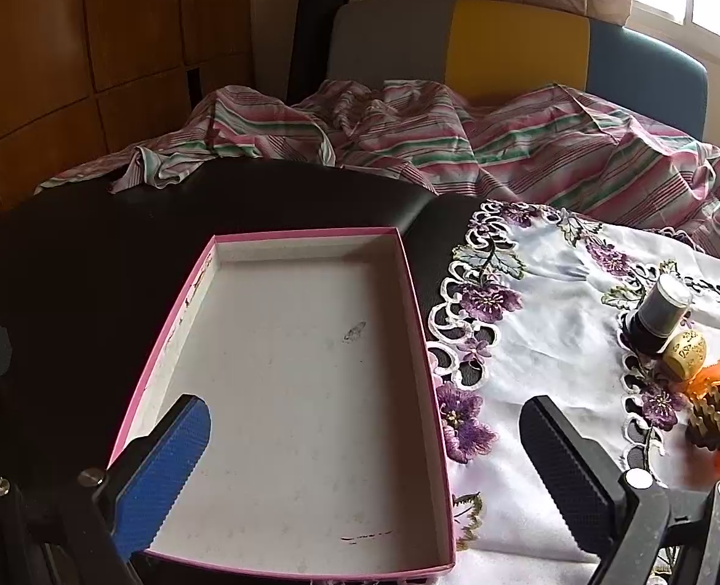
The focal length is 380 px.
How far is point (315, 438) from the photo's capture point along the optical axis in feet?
0.736

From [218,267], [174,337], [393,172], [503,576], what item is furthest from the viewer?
[393,172]

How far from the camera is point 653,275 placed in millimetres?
367

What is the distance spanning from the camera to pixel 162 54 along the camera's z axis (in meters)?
0.935

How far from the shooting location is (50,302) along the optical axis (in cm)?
33.7

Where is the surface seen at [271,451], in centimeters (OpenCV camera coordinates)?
(-5.5, 9.9, 21.6)

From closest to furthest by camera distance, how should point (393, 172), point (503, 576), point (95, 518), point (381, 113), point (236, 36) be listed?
point (95, 518) → point (503, 576) → point (393, 172) → point (381, 113) → point (236, 36)

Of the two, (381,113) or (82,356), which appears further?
(381,113)

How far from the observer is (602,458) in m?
0.070

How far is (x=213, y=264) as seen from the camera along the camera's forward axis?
1.176 ft

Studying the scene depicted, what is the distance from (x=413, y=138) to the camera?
2.228 ft

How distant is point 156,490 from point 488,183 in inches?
26.61

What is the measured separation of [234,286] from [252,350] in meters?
0.089

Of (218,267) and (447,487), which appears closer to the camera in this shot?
(447,487)

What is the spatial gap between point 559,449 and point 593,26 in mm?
1095

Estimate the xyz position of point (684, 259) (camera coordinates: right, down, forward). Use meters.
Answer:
(0.455, -0.043, 0.384)

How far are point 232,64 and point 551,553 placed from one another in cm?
162.4

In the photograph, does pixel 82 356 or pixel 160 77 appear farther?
pixel 160 77

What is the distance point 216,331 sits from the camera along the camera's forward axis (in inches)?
11.74

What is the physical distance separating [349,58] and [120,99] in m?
0.712

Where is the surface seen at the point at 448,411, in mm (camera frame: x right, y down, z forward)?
(58, 80, 239)

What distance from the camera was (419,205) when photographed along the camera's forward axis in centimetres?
48.7

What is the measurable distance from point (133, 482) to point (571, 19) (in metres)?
1.153
